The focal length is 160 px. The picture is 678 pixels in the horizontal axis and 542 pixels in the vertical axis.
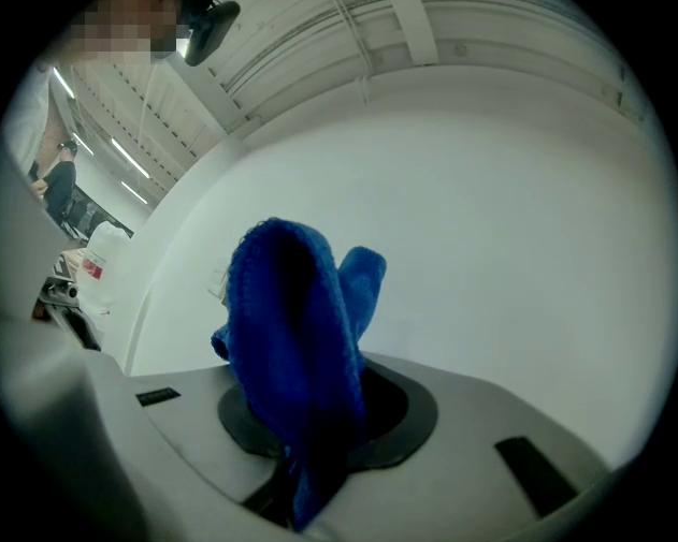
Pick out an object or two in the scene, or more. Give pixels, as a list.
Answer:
- blue cloth (294,331)

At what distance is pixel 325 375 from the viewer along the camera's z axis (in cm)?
6.0

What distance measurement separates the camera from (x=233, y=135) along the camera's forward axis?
115.9 centimetres

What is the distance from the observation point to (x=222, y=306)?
0.851 feet

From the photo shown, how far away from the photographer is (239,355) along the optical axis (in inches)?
1.85

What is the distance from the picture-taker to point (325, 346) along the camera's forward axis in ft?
0.19

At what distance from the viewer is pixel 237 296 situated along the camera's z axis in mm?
50
